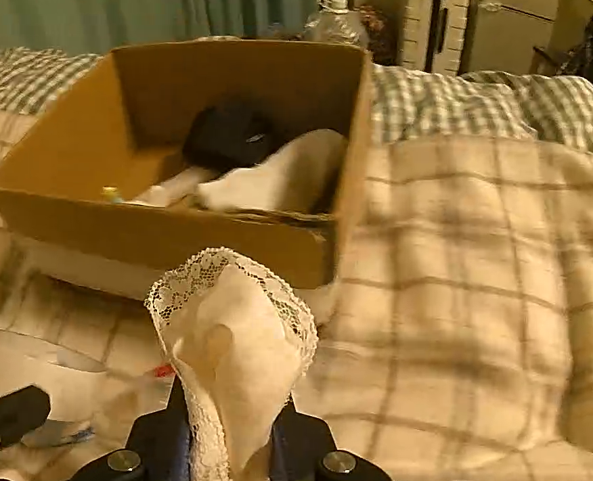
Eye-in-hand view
Question: What depth would a depth sensor at the camera report for the surface at (221, 334)?
Answer: That's 9.5 centimetres.

Question: How far does the surface at (483, 97) sit from the surface at (498, 280)?
Answer: It comes to 22.9 centimetres.

Question: Let me know the depth of the surface at (214, 74).
Answer: I'd say 31.8 centimetres.

Question: Find the real distance, not the image one, between the surface at (221, 334) and the surface at (147, 168).
Answer: That's roughly 30.0 centimetres.

